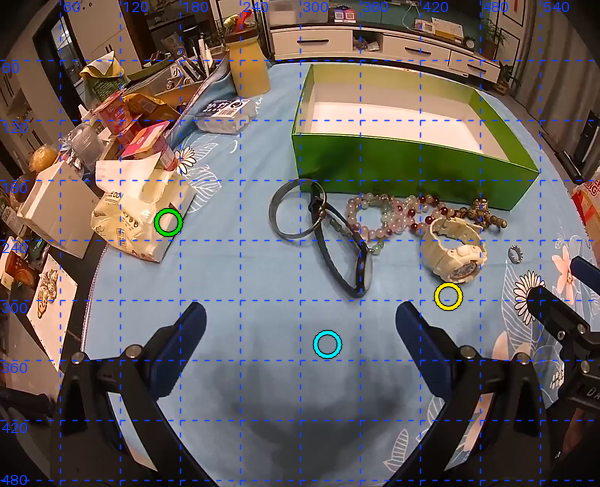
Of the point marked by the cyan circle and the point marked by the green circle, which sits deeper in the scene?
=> the point marked by the green circle
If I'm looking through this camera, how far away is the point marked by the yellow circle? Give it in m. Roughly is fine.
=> 0.17 m
